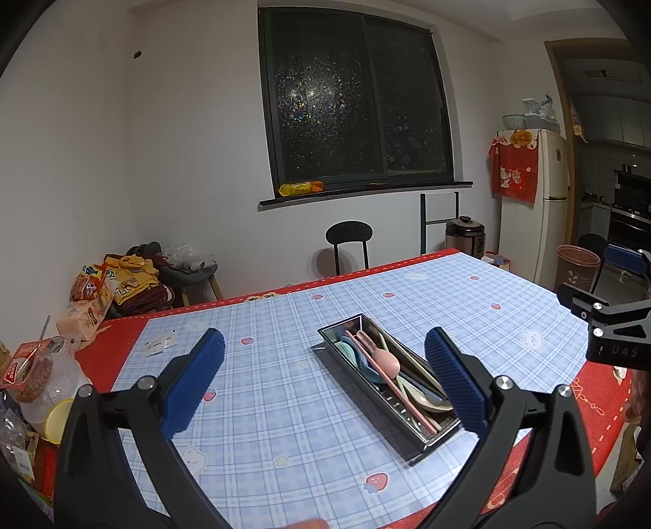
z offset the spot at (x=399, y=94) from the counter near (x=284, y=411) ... 1144 mm
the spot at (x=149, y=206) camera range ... 1126 mm
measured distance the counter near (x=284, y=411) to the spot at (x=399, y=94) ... 1917 mm
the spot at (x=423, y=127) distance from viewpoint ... 1598 mm
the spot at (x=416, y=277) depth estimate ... 691 mm
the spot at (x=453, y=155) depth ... 1689 mm
